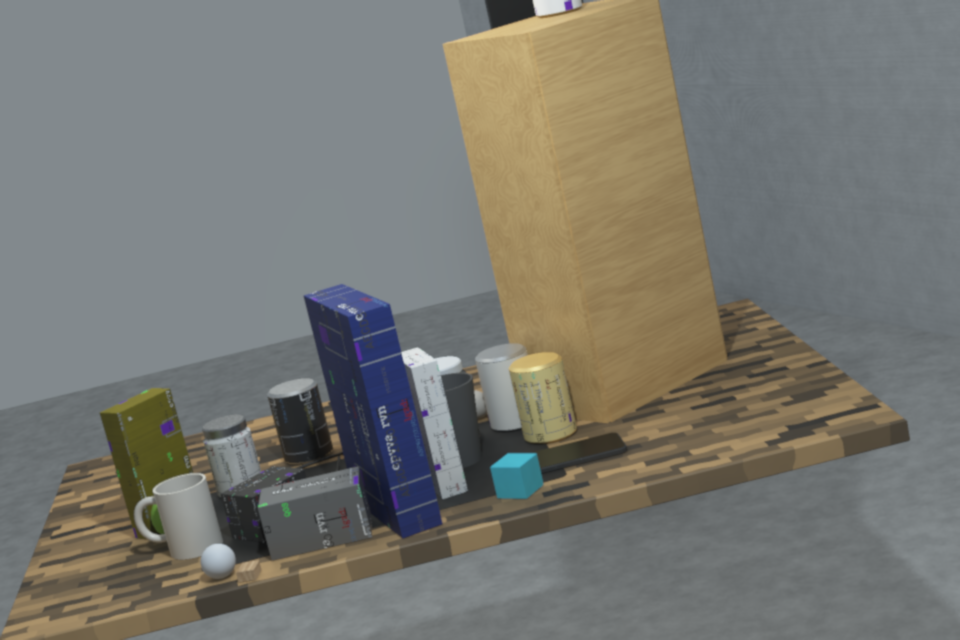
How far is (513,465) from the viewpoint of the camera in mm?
2118

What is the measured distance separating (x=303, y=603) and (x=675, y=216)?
2.023 meters

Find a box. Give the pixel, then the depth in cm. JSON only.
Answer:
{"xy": [145, 447], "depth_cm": 226.9}

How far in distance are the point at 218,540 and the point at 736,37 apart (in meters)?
3.700

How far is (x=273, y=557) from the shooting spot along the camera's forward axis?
2.104 meters

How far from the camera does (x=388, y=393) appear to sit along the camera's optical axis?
2.044 m

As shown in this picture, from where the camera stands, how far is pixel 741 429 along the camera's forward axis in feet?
7.200

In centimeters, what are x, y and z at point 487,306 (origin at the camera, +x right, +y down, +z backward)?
(2.9, -5.3, -661.5)

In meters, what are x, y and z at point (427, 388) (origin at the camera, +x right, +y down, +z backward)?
(-0.067, 0.087, -2.152)

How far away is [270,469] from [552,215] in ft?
1.664

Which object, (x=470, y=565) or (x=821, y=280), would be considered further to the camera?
(x=821, y=280)

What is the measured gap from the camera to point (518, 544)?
164.32 inches

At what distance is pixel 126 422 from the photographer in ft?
7.368

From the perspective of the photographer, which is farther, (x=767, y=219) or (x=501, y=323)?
(x=501, y=323)

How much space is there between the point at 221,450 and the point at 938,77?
300.0 centimetres

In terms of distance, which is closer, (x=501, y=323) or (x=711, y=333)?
(x=711, y=333)

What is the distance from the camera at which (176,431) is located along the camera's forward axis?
231.0cm

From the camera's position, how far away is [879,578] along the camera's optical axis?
3.553 m
